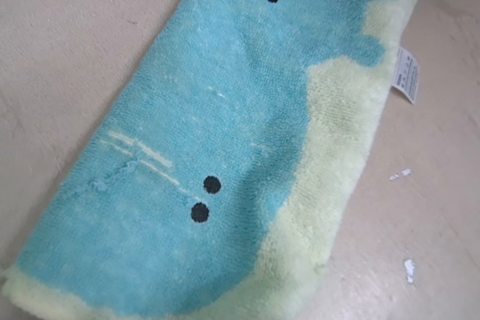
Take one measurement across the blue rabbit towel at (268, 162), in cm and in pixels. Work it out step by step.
Actual span ≈ 12.4 cm
Endpoints: (130, 82), (343, 206)
Span in pixels = √((343 - 130)² + (206 - 82)²) = 246 px
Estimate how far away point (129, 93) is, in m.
0.16
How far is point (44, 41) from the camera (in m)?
0.18
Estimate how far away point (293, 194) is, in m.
0.15
